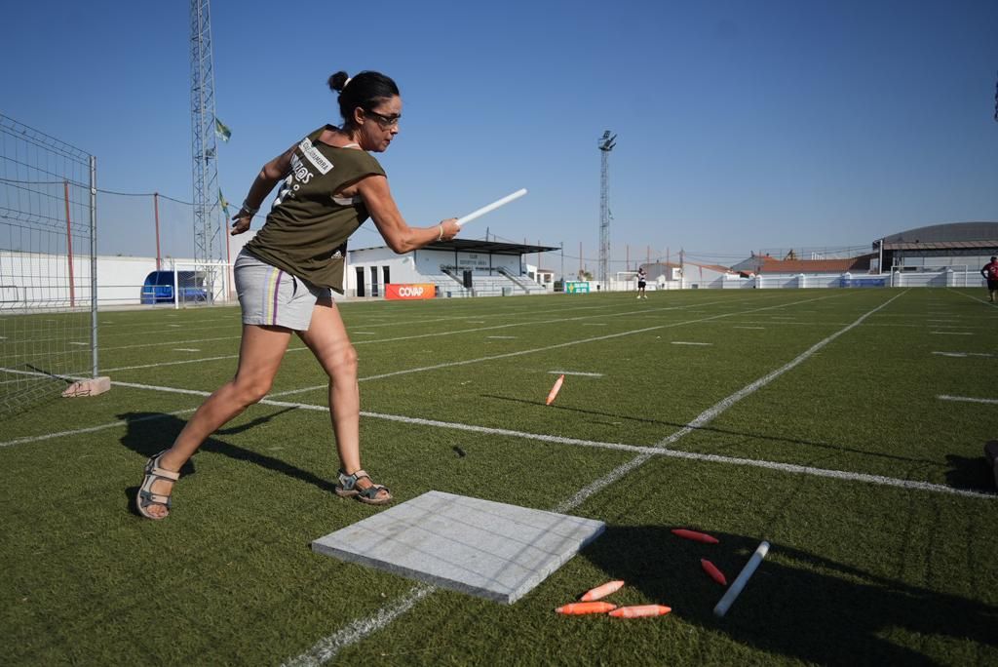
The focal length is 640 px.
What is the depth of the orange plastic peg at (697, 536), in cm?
279.7
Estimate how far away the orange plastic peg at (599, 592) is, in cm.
233.2
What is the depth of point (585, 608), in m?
2.229
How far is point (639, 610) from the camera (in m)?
2.213
